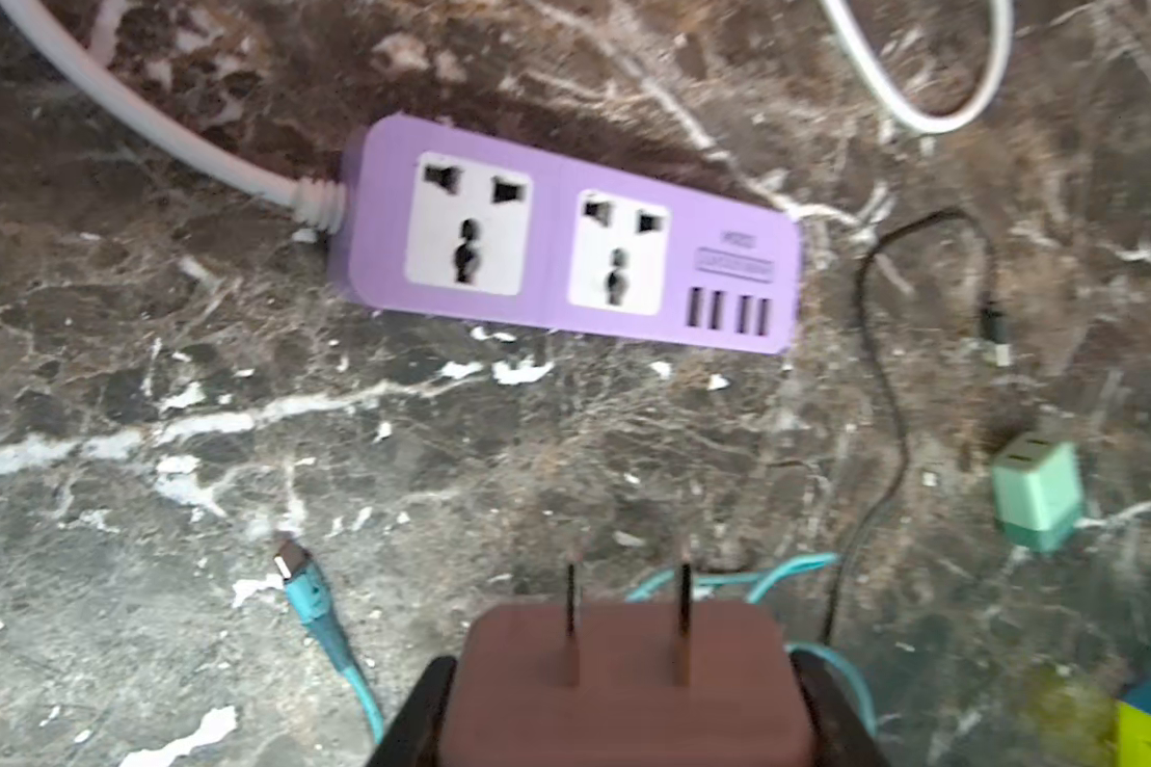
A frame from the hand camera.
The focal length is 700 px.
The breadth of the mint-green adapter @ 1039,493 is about 49 mm.
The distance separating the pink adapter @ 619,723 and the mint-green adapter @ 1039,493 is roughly 366 mm.
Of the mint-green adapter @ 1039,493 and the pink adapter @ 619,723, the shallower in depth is the pink adapter.
